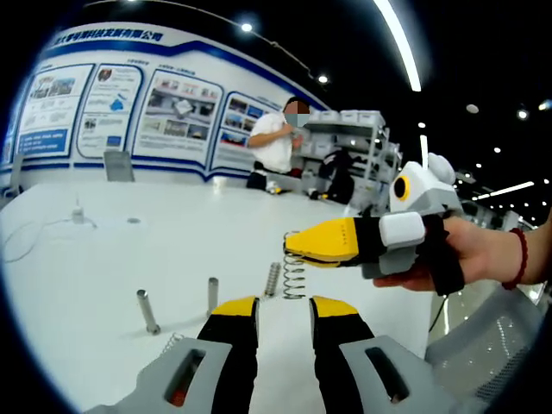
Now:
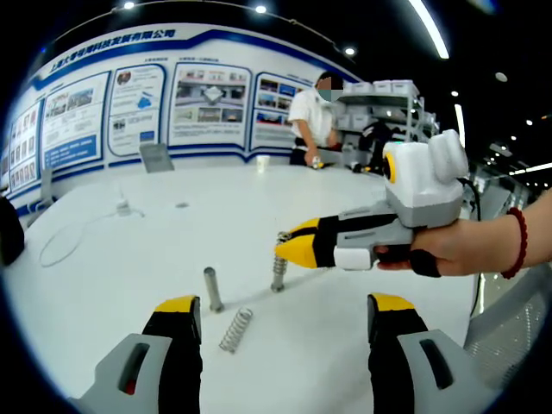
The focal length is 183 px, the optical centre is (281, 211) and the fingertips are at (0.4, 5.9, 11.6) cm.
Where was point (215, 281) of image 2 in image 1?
[148, 304]
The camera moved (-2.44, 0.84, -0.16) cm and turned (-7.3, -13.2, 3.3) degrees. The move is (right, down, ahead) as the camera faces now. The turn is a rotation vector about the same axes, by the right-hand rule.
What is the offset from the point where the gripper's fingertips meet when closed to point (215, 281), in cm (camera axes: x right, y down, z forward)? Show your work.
Match in image 1: (148, 304)
Lens distortion: too large to triangulate
Estimated depth ≈ 15.9 cm
Right of the camera ≈ -6.3 cm
Down from the camera ≈ 6.7 cm
From the fingertips = (right, down, depth) - fingertips = (-6.3, 6.7, 15.9) - (0.4, 5.9, 11.6) = (-6.7, 0.8, 4.3) cm
If I closed now, would that point be between the fingertips? no
